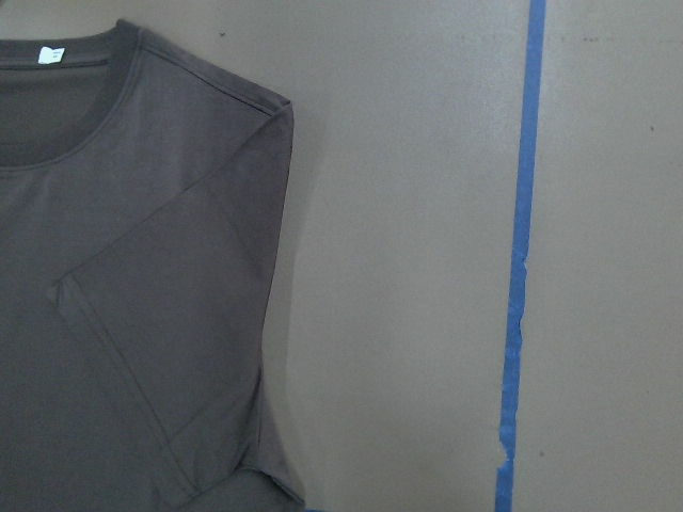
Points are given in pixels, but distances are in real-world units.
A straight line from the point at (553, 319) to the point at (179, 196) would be 10.4 inches long.
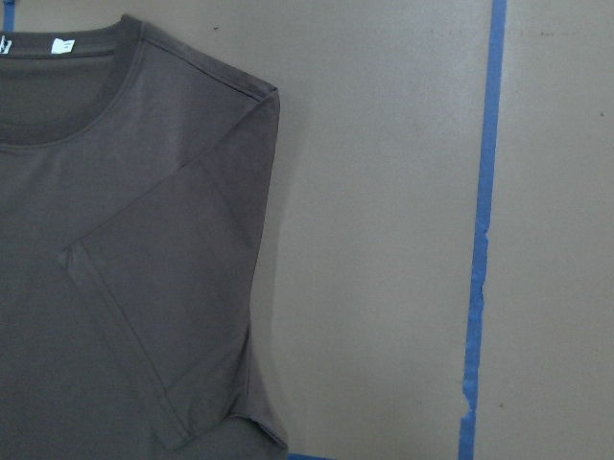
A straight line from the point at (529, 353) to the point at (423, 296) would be 3.2 inches long.
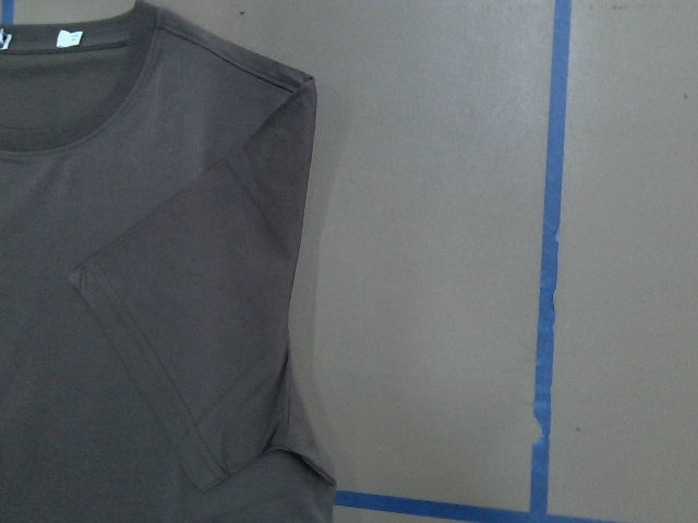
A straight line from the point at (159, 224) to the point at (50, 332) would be 4.3 inches long.
